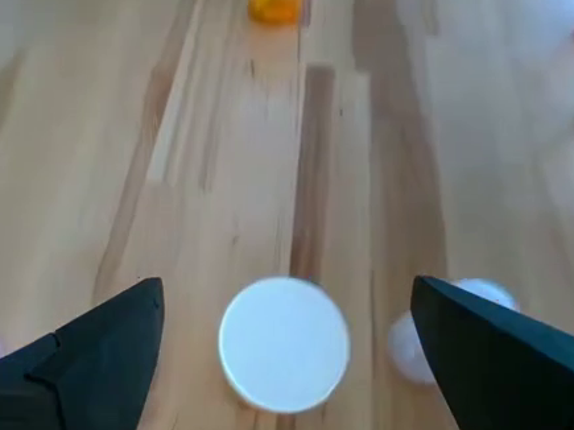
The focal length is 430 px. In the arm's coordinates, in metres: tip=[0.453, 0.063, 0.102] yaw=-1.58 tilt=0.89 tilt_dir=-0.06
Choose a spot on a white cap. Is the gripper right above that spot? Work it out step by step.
White cap: at (285, 342)
Spot straight below the gripper: (278, 337)
Error right in the picture ≈ 0.002 m
Error up in the picture ≈ -0.001 m
Picture right, in the arm's axes = (cos(yaw), sin(yaw)) = (cos(-1.58), sin(-1.58)) = (-0.009, -1.000)
Picture up, in the arm's axes = (-sin(yaw), cos(yaw)) = (1.000, -0.009)
Move = error right × picture right + error up × picture up = 0.002 × (-0.009, -1.000) + (-0.001) × (1.000, -0.009) = (-0.001, -0.002) m
Target = tip + move = (0.453, 0.063) + (-0.001, -0.002) = (0.452, 0.061) m
Length of the move = √((-0.001)² + (-0.002)²) = 0.002 m
Lined up (within 0.02 m)? 0.002 < 0.02, so yes
